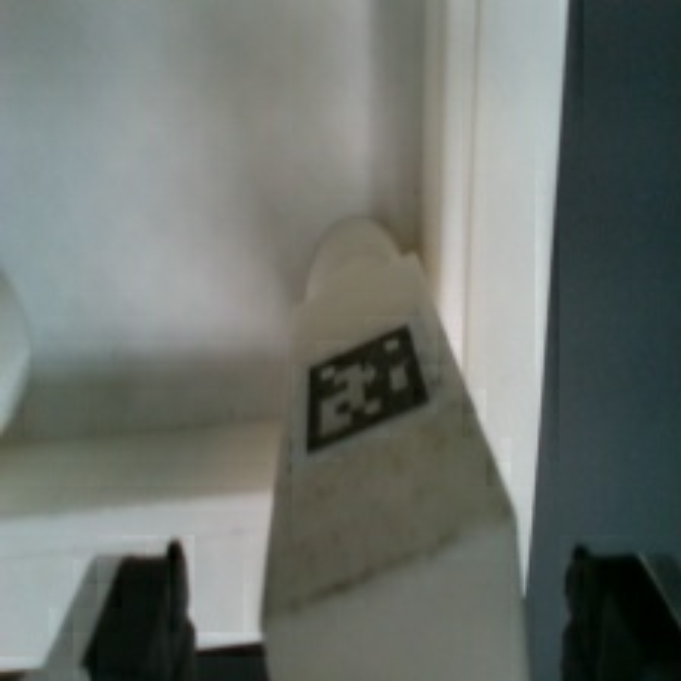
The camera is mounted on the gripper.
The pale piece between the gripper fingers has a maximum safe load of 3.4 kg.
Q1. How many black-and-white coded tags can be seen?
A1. One.

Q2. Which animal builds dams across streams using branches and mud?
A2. The beaver.

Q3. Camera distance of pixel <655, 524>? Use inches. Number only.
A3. 6.8

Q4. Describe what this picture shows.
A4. A pale, blocky piece with a rounded end and a printed tag sits between dark gripper fingers, near the corner of a white panel with raised edges.

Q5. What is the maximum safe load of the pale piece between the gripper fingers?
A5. Its maximum safe load is 3.4 kg.

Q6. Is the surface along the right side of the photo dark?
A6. Yes, it's dark.

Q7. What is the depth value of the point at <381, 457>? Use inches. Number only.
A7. 2.8

